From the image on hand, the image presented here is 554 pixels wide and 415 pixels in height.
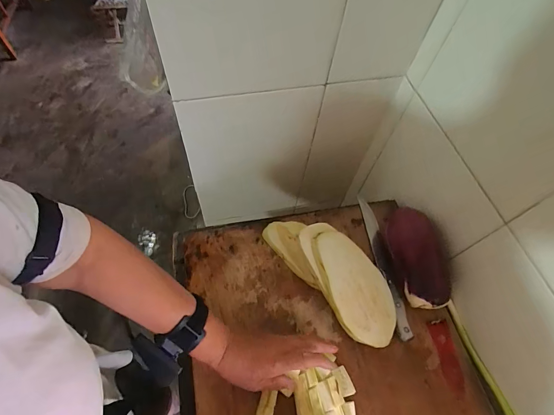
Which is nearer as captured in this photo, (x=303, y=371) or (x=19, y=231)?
(x=19, y=231)

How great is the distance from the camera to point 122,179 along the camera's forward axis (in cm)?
148.9

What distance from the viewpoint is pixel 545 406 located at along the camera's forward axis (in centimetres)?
42.3

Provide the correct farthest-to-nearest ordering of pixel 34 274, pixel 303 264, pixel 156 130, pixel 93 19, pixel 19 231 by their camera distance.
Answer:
pixel 93 19
pixel 156 130
pixel 303 264
pixel 34 274
pixel 19 231

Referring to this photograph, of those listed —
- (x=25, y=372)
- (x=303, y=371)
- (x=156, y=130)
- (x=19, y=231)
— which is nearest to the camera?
(x=25, y=372)

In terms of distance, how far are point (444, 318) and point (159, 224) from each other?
49.45 inches

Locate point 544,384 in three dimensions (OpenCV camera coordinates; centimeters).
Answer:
(35.1, 23.3, 42.8)

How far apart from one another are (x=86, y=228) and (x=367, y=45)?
1.494 ft

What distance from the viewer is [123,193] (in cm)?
146.7

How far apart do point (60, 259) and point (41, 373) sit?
0.327ft

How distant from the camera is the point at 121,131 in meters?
1.85

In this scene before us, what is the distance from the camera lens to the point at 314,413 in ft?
1.31

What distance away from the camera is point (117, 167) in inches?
66.04

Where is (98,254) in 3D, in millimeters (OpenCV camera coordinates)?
(-193, 51, 328)

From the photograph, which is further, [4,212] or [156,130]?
[156,130]

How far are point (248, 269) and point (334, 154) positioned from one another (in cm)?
37.7

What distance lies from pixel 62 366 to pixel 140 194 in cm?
132.2

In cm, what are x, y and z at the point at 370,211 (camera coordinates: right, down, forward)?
(17.2, 0.8, 58.8)

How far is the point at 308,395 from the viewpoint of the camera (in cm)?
40.7

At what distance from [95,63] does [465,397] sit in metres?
2.28

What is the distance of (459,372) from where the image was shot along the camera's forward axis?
45.6 centimetres

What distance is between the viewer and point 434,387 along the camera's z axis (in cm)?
44.4

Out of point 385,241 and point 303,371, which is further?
point 385,241
